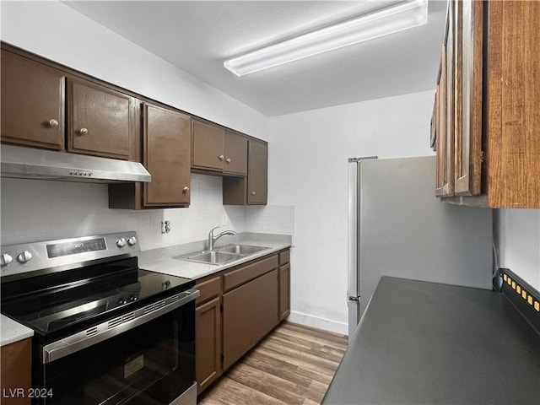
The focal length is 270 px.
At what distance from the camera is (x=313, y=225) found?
121 inches

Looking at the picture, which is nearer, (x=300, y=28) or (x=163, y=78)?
(x=300, y=28)

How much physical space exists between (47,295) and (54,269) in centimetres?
15

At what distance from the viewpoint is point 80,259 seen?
164 centimetres

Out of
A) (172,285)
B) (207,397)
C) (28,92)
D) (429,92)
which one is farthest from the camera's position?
(429,92)

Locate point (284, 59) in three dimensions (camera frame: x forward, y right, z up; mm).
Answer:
(1884, 102, 990)

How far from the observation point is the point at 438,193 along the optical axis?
4.47 ft

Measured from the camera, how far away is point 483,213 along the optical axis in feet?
5.13

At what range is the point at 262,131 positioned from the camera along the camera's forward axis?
10.5ft

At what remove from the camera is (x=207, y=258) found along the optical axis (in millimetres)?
2588

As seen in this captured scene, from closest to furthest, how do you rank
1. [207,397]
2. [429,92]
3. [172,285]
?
[172,285]
[207,397]
[429,92]

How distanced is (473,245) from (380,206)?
1.79 feet

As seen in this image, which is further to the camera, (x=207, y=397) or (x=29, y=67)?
(x=207, y=397)

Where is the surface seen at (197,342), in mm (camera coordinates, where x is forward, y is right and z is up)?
(1846, -495, -953)

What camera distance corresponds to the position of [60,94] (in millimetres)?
1374

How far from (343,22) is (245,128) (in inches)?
59.8

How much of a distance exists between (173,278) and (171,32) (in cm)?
153

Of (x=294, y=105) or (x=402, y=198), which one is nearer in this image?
(x=402, y=198)

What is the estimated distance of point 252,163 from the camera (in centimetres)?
301

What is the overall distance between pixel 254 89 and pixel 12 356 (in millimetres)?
2345

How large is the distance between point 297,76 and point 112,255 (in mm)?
1930

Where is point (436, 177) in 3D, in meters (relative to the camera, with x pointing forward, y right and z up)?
(1.50, 0.92, 0.14)

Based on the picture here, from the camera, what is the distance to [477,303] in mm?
1301
